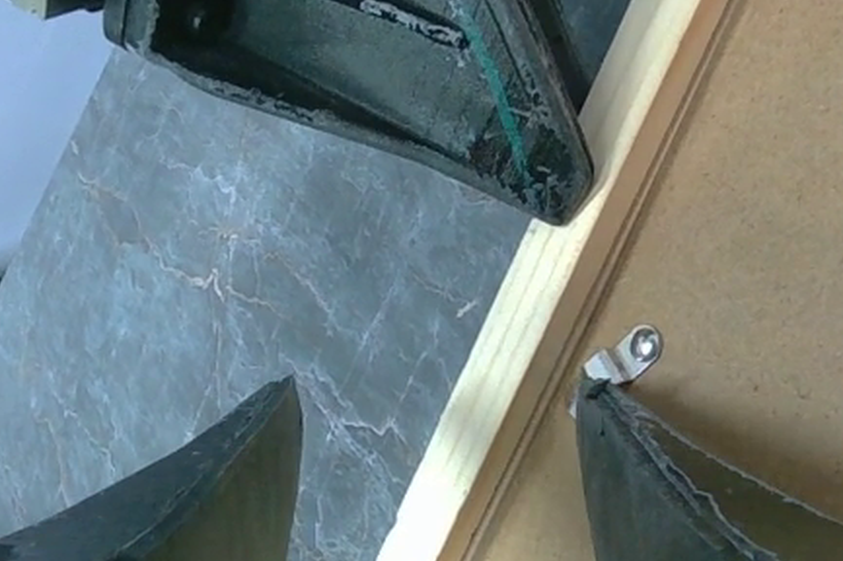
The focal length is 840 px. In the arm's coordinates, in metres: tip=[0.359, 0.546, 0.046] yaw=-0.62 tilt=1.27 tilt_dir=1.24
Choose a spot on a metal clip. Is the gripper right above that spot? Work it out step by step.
Metal clip: pixel (620, 363)
Going straight down, the gripper lands at: (496, 407)
Gap right in the picture ≈ 0.023 m
Gap up in the picture ≈ 0.007 m
Picture right, in the arm's axes = (cos(yaw), sin(yaw)) = (cos(-0.62), sin(-0.62)) = (0.814, -0.581)
Picture up, in the arm's axes = (-sin(yaw), cos(yaw)) = (0.581, 0.814)
Move = gap right × picture right + gap up × picture up = 0.023 × (0.814, -0.581) + 0.007 × (0.581, 0.814) = (0.023, -0.008) m
New position = tip + move = (0.359, 0.546) + (0.023, -0.008) = (0.382, 0.538) m
Length of the move = √(0.023² + (-0.008)²) = 0.024 m
Lined up (within 0.02 m)? 0.024 ≥ 0.02, so no
